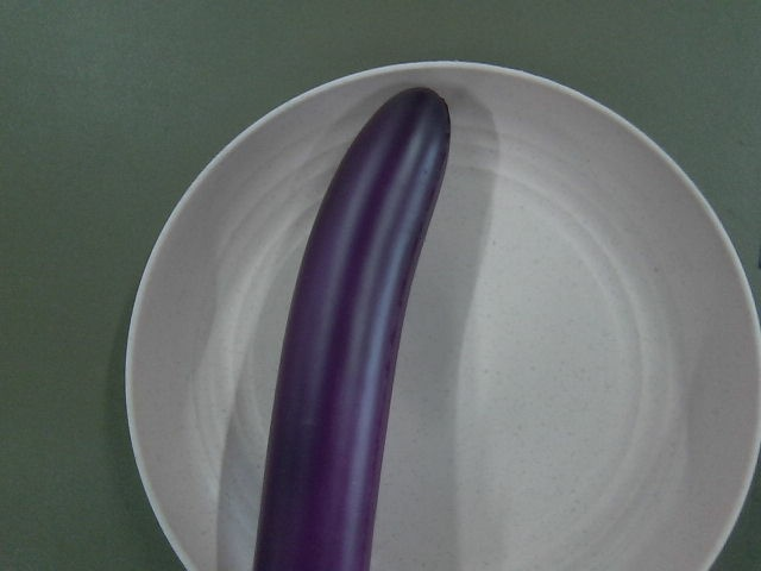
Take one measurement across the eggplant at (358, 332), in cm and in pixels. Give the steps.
Actual span ≈ 3.9 cm
Edges: (288, 319), (398, 340)
Apparent span = sqrt((398 - 288)^2 + (340 - 319)^2) = 112 px
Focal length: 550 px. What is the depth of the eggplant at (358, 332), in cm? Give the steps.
Distance = focal length * actual span / apparent span = 550 * 3.9 / 112 = 19.2 cm
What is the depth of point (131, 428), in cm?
20.2
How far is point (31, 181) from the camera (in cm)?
24.9
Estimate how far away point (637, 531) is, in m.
0.201
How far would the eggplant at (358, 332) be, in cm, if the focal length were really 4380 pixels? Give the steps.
Distance = focal length * actual span / apparent span = 4380 * 3.9 / 112 = 152.5 cm
